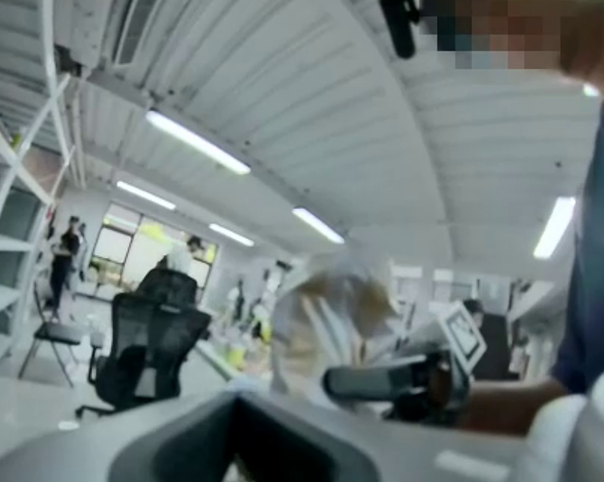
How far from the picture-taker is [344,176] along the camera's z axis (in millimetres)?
2901

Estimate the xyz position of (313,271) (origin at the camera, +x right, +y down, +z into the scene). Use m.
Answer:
(0.012, 0.030, 0.234)

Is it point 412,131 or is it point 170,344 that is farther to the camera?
point 412,131

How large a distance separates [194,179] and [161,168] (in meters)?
0.619

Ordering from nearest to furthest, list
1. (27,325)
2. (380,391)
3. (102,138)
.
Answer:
(380,391) < (27,325) < (102,138)

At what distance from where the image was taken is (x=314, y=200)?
11.892 feet

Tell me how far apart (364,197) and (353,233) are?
1060mm

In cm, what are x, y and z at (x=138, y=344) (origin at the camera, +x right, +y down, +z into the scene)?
(-77.3, 49.8, 82.7)

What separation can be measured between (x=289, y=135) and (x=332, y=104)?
0.628 meters

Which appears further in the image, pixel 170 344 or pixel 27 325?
pixel 27 325

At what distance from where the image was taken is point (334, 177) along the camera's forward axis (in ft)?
9.755

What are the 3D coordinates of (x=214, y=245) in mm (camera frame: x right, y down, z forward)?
(-1663, 56, 4124)

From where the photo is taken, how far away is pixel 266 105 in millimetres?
2054

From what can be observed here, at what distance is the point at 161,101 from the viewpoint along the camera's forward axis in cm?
198.2

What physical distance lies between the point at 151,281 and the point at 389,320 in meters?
1.038

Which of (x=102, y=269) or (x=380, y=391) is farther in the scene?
(x=102, y=269)

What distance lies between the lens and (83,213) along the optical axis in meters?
3.128

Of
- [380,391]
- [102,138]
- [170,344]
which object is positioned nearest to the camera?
[380,391]

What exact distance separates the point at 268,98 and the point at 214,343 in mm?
2101

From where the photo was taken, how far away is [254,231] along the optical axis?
4690 mm

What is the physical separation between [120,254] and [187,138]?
10.008 ft

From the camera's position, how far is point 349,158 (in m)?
2.577

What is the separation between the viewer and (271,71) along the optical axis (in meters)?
1.691
